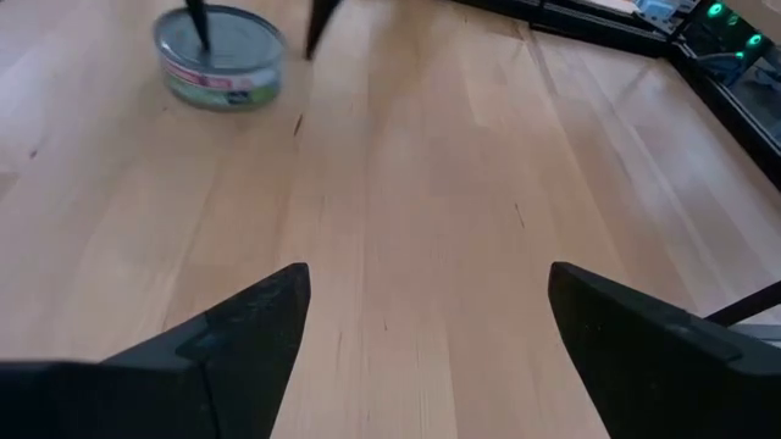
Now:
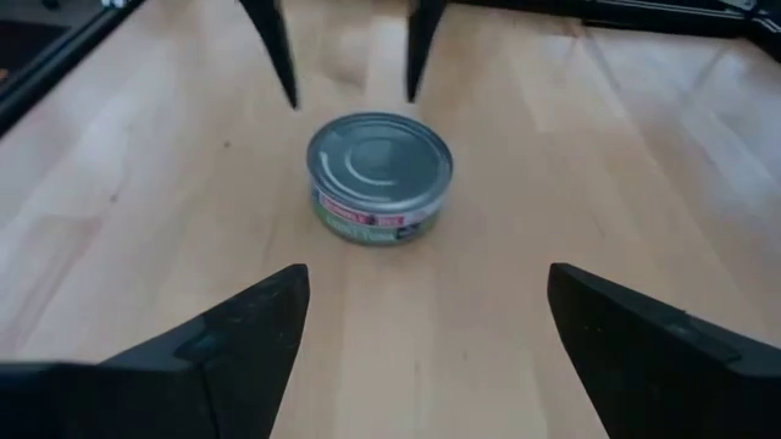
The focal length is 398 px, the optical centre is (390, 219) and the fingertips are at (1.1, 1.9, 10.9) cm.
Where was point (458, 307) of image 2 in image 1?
[383, 280]
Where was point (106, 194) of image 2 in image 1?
[25, 149]
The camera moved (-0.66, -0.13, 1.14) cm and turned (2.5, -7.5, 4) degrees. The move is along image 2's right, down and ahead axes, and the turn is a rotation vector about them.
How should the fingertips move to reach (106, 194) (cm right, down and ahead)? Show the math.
In image 1: (25, 149)
Lens distortion: small
Without the rotation = (25, 149) rotated by (-2.5, 7.5, -4) degrees = (110, 194)
Disparity in x = 110 - 106 = 4 px, too small to triangulate
Depth: about 23.2 cm
Right of the camera: about -16.7 cm
Down from the camera: about -1.5 cm
From the fingertips = (right, down, depth) - fingertips = (-16.7, -1.5, 23.2) - (1.1, 1.9, 10.9) = (-17.8, -3.4, 12.3) cm
Between the fingers? no
